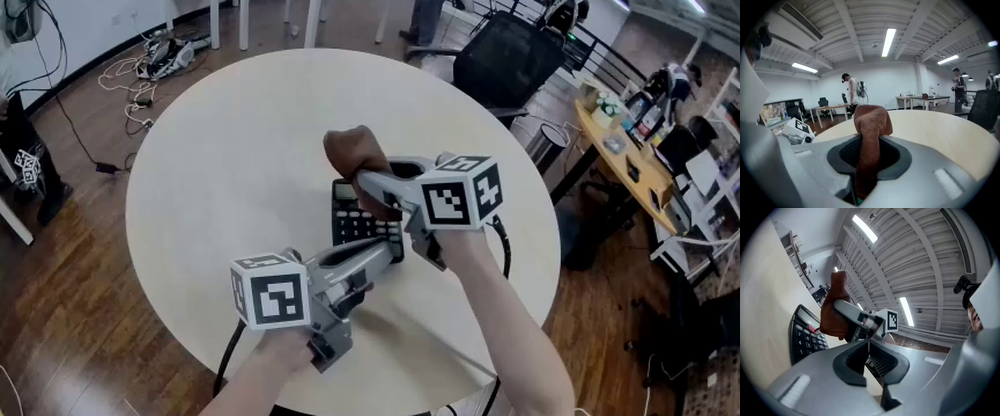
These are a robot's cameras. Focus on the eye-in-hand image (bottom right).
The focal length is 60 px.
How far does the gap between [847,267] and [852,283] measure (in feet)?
4.07

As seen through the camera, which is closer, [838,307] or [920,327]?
[838,307]

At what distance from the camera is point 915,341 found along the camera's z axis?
218.0 centimetres

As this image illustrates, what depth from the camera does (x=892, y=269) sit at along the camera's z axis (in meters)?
1.85

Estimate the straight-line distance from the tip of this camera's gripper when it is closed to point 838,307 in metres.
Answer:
0.09

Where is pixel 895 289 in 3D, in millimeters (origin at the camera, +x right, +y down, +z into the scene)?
(1060, -864, 2308)

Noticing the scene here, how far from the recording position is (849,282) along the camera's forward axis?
4.33 meters

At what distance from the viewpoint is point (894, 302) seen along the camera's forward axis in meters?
2.61

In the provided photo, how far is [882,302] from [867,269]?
72.74 inches

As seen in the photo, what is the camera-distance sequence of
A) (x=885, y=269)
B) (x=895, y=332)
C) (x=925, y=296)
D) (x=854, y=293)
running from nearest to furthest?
(x=925, y=296), (x=885, y=269), (x=895, y=332), (x=854, y=293)

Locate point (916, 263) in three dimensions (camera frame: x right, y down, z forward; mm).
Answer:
(1322, -1349, 1209)

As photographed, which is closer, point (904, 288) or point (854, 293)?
point (904, 288)

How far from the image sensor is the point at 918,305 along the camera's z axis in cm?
195.7

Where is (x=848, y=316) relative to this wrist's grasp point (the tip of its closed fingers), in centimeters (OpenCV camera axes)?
(-4.8, -4.2, 0.4)

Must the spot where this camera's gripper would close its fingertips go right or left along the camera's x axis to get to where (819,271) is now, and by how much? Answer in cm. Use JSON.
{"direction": "left", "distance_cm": 360.0}

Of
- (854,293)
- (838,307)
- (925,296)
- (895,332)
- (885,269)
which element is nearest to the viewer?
(838,307)

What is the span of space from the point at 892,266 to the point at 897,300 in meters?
1.41

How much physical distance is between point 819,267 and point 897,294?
5093mm

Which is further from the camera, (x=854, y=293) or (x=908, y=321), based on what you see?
(x=854, y=293)

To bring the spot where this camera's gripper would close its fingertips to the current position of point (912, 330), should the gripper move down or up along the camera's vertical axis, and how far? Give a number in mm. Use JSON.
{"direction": "down", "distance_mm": 850}

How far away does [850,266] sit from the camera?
299.5cm

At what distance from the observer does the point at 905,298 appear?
1.58 metres

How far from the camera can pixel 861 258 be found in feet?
7.63

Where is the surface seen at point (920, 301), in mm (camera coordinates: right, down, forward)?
(1846, -339, 1815)

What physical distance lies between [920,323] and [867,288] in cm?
329.2

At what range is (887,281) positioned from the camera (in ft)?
7.54

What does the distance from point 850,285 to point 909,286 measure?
160.82 inches
